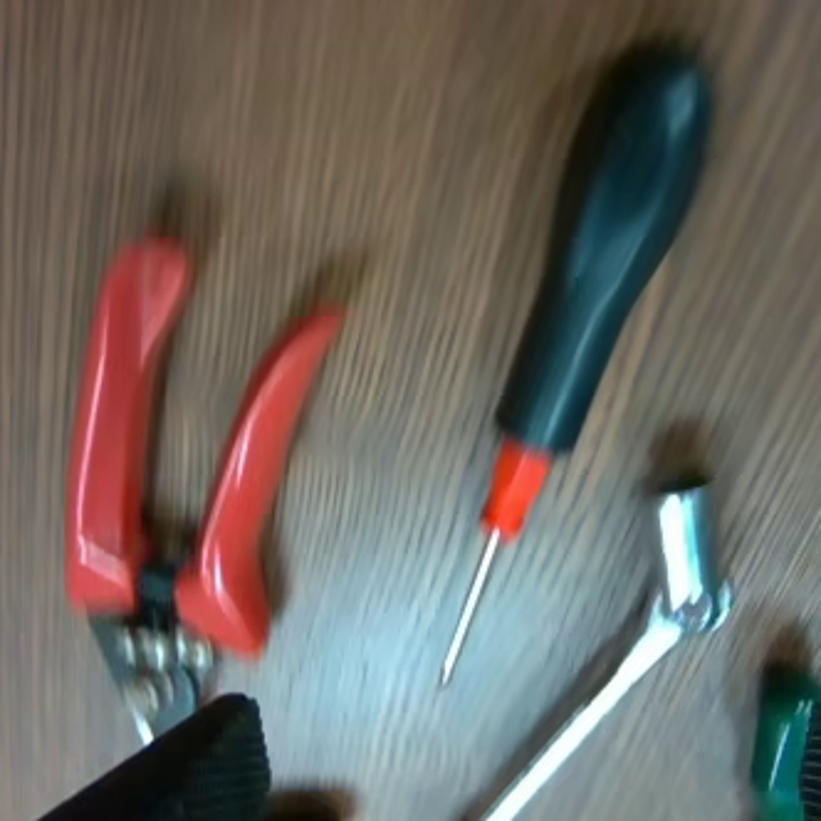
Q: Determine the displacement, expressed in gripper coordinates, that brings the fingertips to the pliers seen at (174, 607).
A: left by 9.1 cm; down by 5.0 cm; forward by 9.4 cm
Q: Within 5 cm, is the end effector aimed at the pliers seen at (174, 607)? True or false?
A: false
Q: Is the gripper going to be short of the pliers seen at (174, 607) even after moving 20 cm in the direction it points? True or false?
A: false
